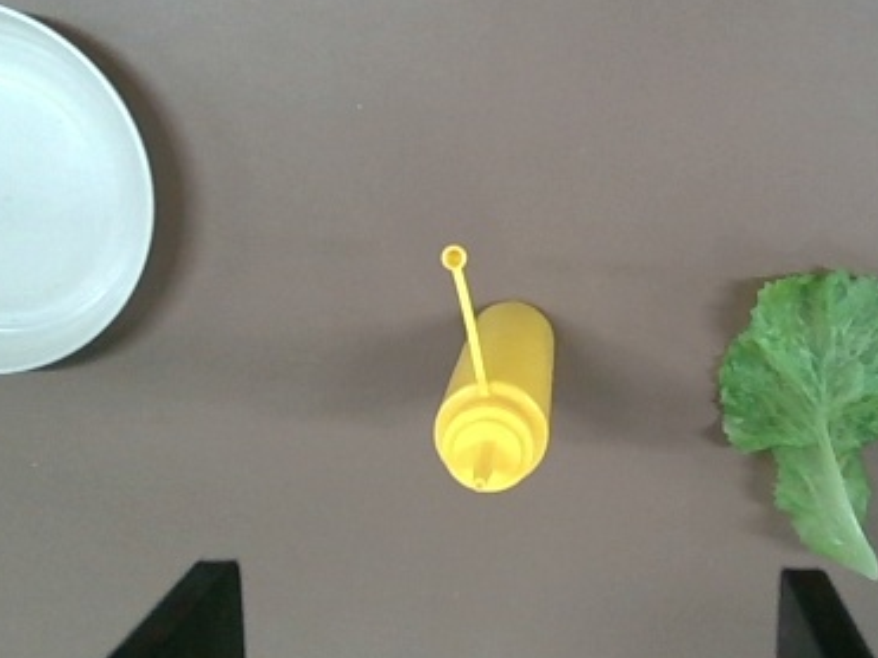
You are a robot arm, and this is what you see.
Q: Were the wrist camera rolled upside down about its lens axis, would the yellow squeeze bottle at 495,405 show up to the left or right of the green lettuce leaf at 822,379?
A: right
Q: Turn the picture upside down. Is the yellow squeeze bottle at 495,405 now to the left or right of the green lettuce leaf at 822,379?
A: right
